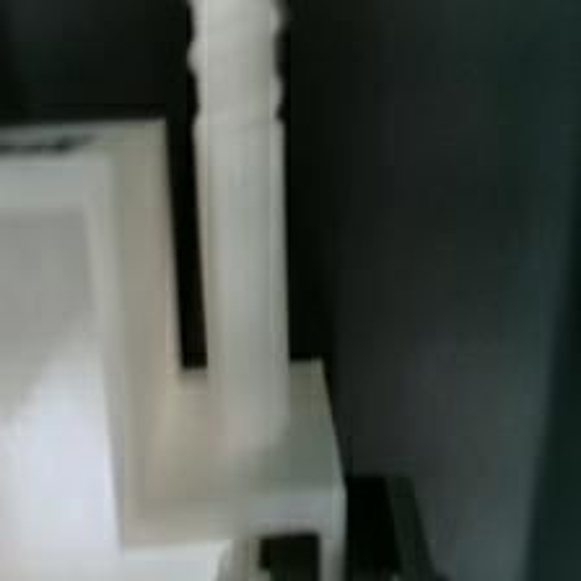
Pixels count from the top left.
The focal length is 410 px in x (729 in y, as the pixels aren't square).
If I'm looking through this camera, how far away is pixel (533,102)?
9 cm
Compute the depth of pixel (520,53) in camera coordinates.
9 cm
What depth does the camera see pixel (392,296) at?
8 cm
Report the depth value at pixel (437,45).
8 cm
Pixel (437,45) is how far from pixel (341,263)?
3 cm
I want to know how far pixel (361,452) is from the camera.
8 cm
